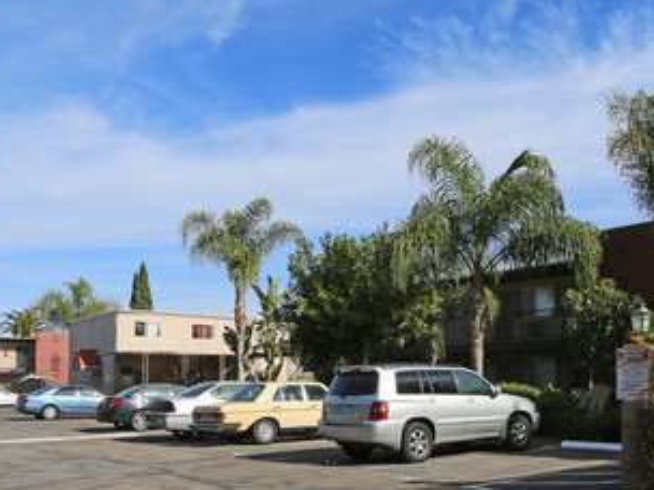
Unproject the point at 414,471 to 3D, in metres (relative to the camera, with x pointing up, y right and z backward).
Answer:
(-3.82, 1.47, -13.33)

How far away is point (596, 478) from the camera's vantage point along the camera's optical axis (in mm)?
11810

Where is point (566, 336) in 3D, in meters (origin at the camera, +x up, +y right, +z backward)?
(-3.05, 8.00, -26.31)

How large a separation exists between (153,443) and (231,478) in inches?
330

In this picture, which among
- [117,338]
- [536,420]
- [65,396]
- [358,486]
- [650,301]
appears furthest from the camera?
[117,338]

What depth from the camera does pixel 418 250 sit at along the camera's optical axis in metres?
22.4

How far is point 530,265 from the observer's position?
22042mm

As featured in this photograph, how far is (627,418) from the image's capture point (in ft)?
31.8

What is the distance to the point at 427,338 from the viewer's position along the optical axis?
2751 cm

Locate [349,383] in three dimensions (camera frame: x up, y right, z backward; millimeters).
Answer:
(-2621, 440, -15139)

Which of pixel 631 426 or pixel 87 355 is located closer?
pixel 631 426

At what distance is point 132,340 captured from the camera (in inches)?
2029

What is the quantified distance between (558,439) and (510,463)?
14.8 ft

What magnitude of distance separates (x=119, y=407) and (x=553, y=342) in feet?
48.4

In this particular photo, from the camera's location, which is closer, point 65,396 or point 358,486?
point 358,486

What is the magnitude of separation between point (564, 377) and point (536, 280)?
12.1ft

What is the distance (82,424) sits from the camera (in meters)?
30.7

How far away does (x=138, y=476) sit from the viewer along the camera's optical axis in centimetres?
1369

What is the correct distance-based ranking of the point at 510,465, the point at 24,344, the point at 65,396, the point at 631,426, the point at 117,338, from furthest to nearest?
the point at 24,344, the point at 117,338, the point at 65,396, the point at 510,465, the point at 631,426

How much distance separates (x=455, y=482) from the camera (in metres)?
11.9

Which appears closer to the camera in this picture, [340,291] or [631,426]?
[631,426]

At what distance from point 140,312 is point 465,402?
130 feet

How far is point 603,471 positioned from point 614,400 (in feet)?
23.8
